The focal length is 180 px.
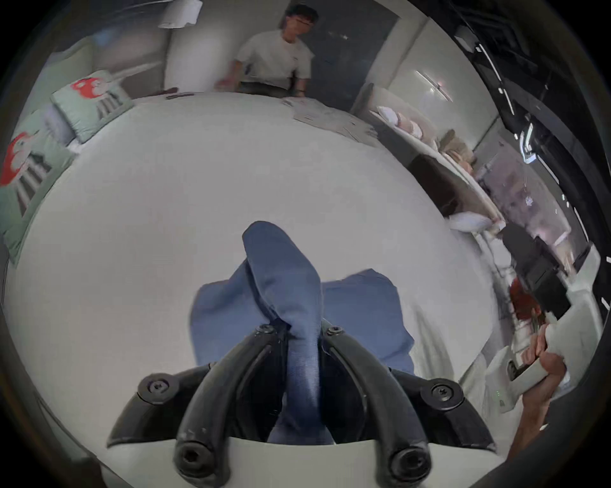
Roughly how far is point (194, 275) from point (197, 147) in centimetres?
33.9

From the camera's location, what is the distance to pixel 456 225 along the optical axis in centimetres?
142.5

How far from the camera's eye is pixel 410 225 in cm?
43.6

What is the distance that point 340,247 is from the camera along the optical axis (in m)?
0.306

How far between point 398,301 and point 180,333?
32.0cm

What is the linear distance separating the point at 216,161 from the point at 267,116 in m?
0.407

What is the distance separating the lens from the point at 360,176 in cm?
49.7

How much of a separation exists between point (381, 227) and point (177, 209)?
401mm

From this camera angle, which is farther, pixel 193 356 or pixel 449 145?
pixel 449 145

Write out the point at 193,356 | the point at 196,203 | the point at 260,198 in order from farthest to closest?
the point at 260,198 > the point at 196,203 > the point at 193,356

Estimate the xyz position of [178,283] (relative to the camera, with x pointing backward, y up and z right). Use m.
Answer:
(-0.186, -0.050, -0.159)

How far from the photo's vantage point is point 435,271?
37.0 centimetres

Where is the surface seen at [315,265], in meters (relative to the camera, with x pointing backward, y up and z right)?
(-0.268, -0.033, 0.014)

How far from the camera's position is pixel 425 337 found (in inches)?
9.95

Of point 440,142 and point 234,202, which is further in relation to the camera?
point 440,142

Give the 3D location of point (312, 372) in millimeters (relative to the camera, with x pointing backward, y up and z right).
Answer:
(-76, -65, 3)

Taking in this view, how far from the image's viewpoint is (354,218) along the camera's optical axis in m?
0.367

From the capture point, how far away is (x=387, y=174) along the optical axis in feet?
1.937

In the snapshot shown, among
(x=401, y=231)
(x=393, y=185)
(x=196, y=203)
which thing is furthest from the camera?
(x=393, y=185)

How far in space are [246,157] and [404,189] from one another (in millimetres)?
530

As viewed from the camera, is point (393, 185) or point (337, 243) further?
point (393, 185)

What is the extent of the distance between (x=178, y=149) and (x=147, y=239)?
269 mm

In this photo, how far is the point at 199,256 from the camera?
216 mm
